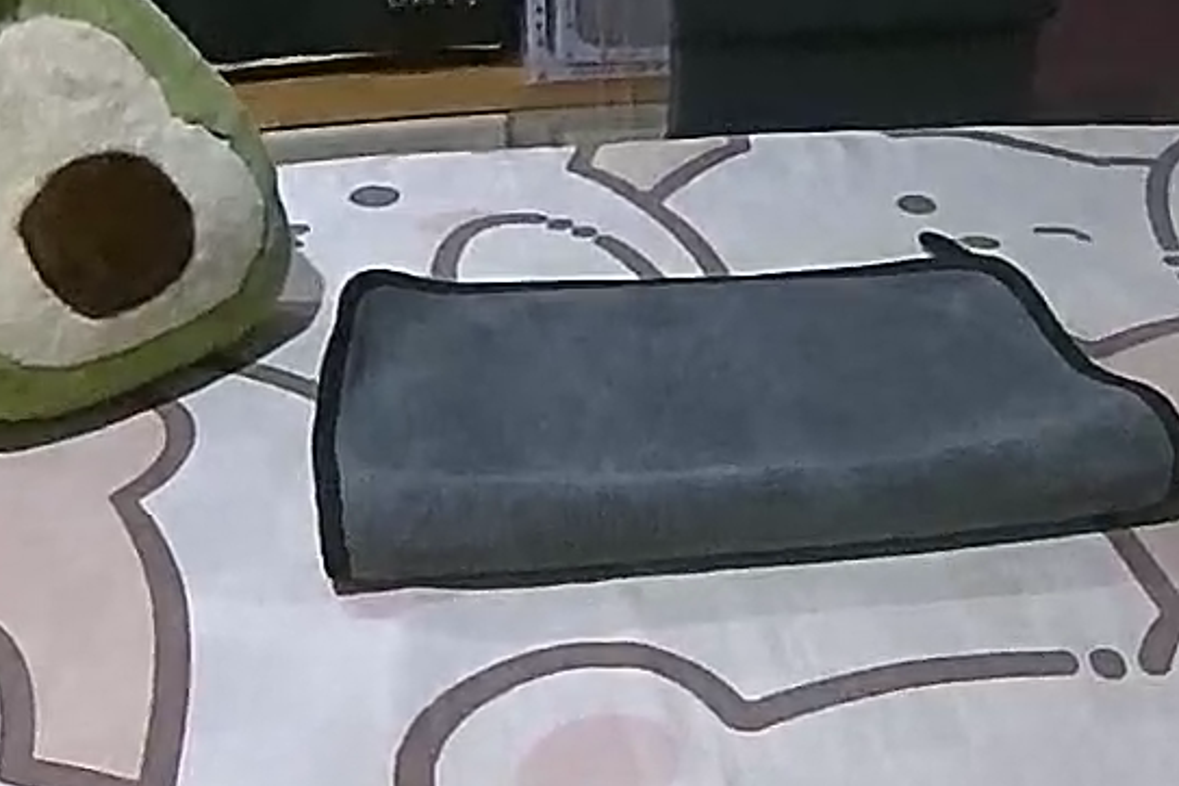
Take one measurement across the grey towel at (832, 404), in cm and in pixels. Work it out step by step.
True size ≈ 29.6 cm
Edges: (315, 435), (1143, 386)
Apparent size = sqrt((1143 - 315)^2 + (435 - 386)^2) = 829 px
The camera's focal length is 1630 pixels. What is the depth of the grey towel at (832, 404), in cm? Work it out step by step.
Depth = focal length * true size / apparent size = 1630 * 29.6 / 829 = 58.2 cm
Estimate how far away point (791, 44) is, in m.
1.427
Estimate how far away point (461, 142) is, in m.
2.281
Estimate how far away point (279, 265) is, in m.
0.631
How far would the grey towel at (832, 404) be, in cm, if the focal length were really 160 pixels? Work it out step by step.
Depth = focal length * true size / apparent size = 160 * 29.6 / 829 = 5.7 cm
